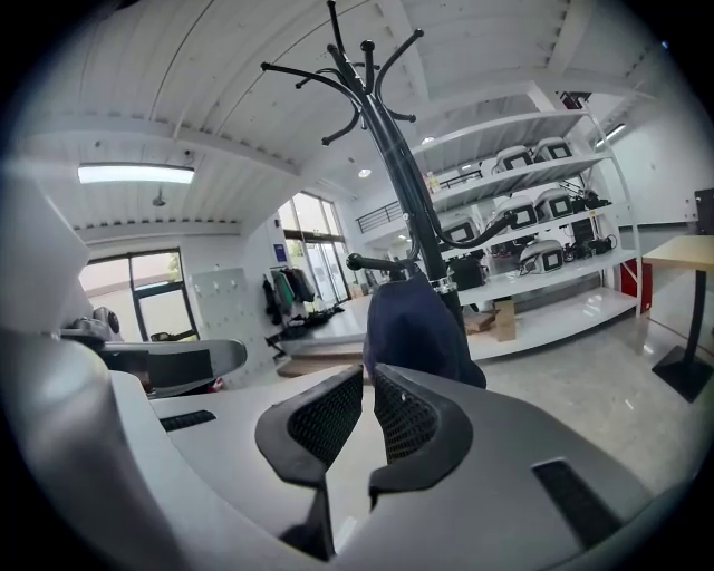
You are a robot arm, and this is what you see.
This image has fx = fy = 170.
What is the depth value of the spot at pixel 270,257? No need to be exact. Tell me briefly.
About 11 feet from the camera.
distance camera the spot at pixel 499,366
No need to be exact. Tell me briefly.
The depth is 3 feet.
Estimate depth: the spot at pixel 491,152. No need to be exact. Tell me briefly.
Around 4 feet.
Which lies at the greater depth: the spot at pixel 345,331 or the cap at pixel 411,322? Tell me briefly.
My answer is the spot at pixel 345,331.
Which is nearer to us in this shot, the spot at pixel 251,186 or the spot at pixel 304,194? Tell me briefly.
The spot at pixel 251,186 is closer.
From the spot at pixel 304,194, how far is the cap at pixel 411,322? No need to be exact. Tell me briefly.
Close to 21 feet.
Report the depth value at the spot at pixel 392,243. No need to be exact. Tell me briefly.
Its depth is about 20 feet.
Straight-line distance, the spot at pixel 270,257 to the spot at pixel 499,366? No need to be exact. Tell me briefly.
Roughly 14 feet.
